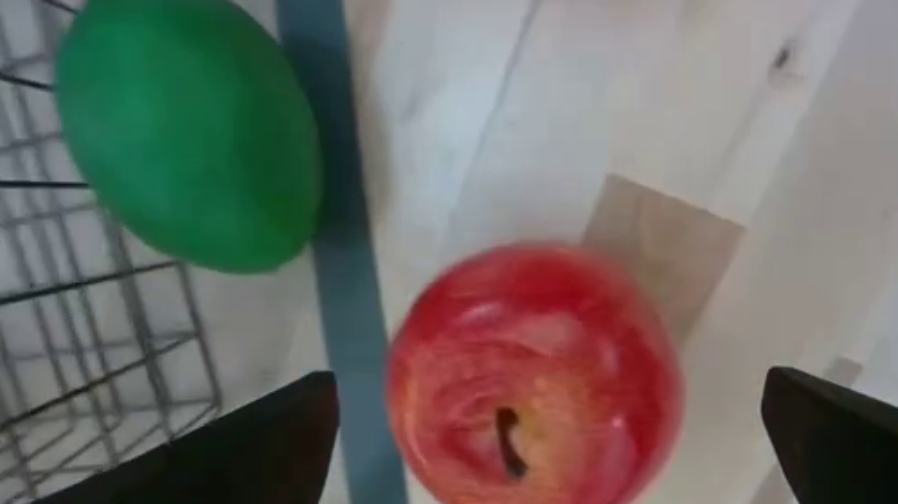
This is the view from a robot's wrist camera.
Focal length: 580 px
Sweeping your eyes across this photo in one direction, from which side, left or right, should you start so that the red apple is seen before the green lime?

right

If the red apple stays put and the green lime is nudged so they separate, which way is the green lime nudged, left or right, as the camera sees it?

left

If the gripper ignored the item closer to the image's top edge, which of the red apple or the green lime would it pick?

the red apple

